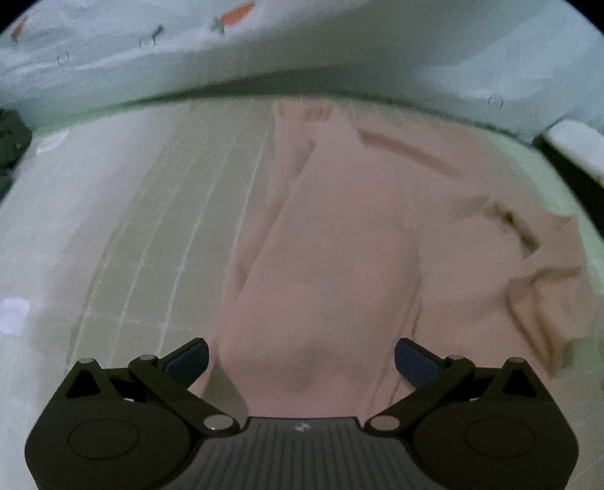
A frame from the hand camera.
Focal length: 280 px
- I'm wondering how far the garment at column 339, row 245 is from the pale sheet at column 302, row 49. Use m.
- The 3D distance between the pale sheet at column 302, row 49 and the garment at column 339, row 245 comes to 0.321 meters.
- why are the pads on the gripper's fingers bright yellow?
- they're not yellow, they're dark blue.
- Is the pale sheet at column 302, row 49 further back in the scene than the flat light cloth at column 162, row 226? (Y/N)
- Y
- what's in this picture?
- a robot gripper facing a crumpled pinkish-brown cloth laid out on a pale green checked sheet.
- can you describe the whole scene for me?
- a pinkish-brown piece of fabric, folded and creased in places, lies on a pale green checked sheet. a light cloth with small carrot-like prints runs along the top. two black gripper fingers with dark blue pads reach in from the bottom.
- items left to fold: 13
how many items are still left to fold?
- 13 items
